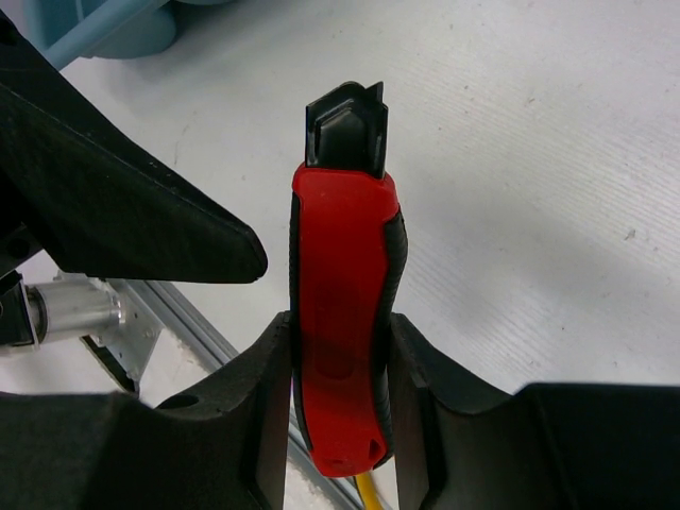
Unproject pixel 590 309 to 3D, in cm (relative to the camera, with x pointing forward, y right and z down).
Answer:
(25.2, 14.9, 3.2)

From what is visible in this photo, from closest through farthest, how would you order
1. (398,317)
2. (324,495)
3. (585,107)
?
(398,317)
(585,107)
(324,495)

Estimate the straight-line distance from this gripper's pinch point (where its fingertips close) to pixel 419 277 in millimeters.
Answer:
167

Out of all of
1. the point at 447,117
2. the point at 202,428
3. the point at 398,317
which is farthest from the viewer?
the point at 447,117

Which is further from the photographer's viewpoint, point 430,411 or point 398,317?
point 398,317

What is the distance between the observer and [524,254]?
26.9 centimetres

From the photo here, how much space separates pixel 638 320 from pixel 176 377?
41.2 cm

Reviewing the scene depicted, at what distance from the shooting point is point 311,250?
117 millimetres

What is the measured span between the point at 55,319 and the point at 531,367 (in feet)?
1.461

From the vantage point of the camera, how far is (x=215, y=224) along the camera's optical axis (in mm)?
96

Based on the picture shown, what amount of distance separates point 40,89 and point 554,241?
261 millimetres

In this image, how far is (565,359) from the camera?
26.1cm

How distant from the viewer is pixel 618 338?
0.246m

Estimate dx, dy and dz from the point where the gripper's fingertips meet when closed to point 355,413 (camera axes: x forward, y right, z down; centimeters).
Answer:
(-0.8, 0.5, 2.9)

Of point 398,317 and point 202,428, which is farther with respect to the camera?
point 398,317

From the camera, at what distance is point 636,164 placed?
0.773 feet

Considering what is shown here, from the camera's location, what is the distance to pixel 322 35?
0.332 meters

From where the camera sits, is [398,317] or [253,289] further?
[253,289]

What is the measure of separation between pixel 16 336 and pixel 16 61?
1.256 feet

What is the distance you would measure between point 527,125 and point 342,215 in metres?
0.205

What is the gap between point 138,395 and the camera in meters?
0.476

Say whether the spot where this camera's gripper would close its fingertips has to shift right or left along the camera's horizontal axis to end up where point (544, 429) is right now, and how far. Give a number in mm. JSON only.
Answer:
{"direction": "right", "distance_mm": 20}

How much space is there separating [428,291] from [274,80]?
0.728 feet

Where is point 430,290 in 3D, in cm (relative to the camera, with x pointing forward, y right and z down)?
(30.2, 6.2, 2.4)

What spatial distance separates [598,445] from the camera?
0.032 metres

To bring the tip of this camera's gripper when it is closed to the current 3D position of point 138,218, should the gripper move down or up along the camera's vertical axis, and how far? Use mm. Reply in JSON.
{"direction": "up", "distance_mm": 33}

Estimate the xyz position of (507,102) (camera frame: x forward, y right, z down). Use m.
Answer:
(0.268, 0.105, -0.100)
